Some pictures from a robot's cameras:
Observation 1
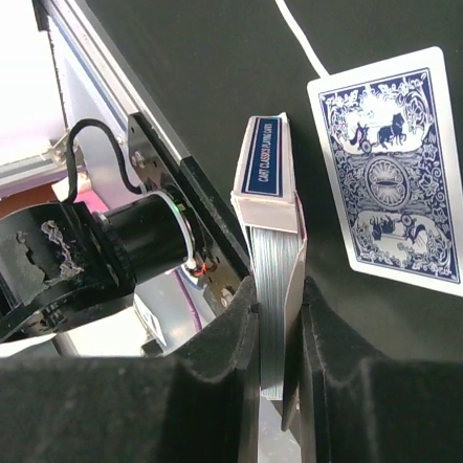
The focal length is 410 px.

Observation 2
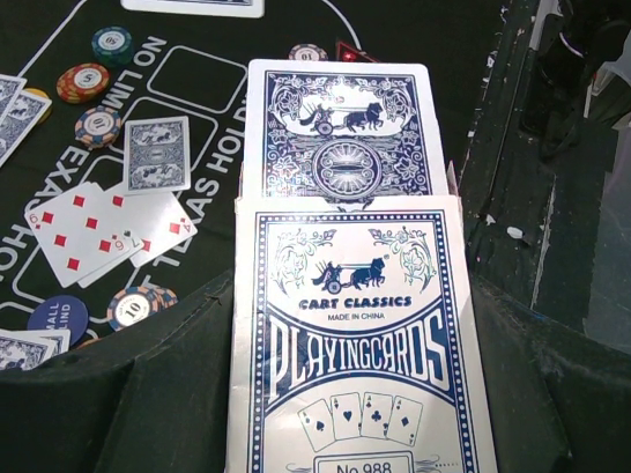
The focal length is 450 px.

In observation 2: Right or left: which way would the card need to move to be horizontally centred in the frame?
right

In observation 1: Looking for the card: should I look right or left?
right

